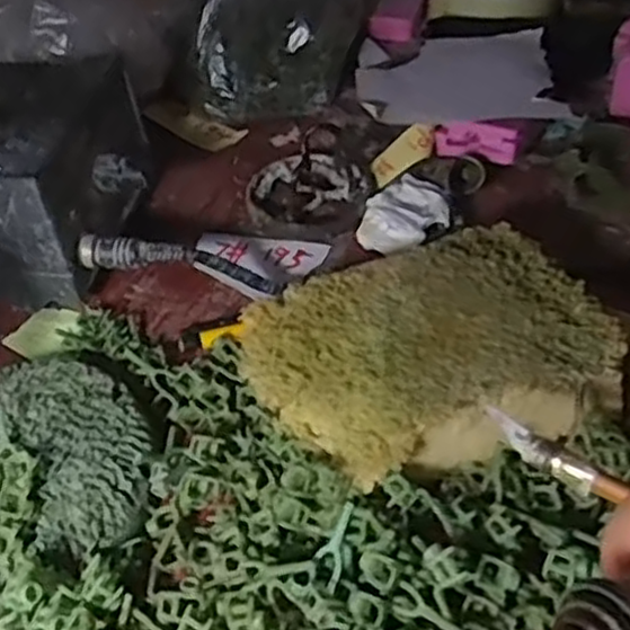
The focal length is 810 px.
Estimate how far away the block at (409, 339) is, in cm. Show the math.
Edges: (266, 408), (598, 300)
Physical size ≈ 14.8 cm
Apparent size = √((598 - 266)² + (408 - 300)²) = 349 px
Distance = focal length · physical size / apparent size = 810 · 14.8 / 349 = 34.3 cm
